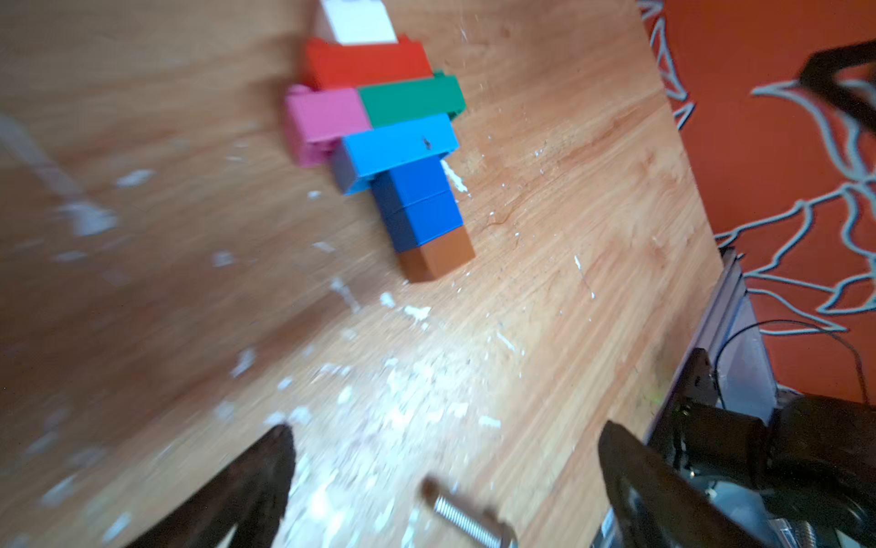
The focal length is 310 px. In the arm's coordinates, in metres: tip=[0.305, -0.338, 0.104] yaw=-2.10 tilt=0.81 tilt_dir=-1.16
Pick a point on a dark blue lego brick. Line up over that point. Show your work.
Dark blue lego brick: at (430, 218)
Where the gripper would land: (362, 388)
Offset right in the image ≈ 0.024 m
Offset up in the image ≈ 0.085 m
Image right, in the arm's axes = (cos(yaw), sin(yaw)) = (cos(-2.10), sin(-2.10)) = (-0.505, -0.863)
Image up, in the arm's axes = (-sin(yaw), cos(yaw)) = (0.863, -0.505)
Move = offset right × image right + offset up × image up = 0.024 × (-0.505, -0.863) + 0.085 × (0.863, -0.505) = (0.061, -0.064) m
Goal = tip + move = (0.305, -0.338) + (0.061, -0.064) = (0.366, -0.402) m
Distance to move = √(0.061² + (-0.064)²) = 0.088 m
Lined up before the move (within 0.02 m)? 0.088 ≥ 0.02, so no
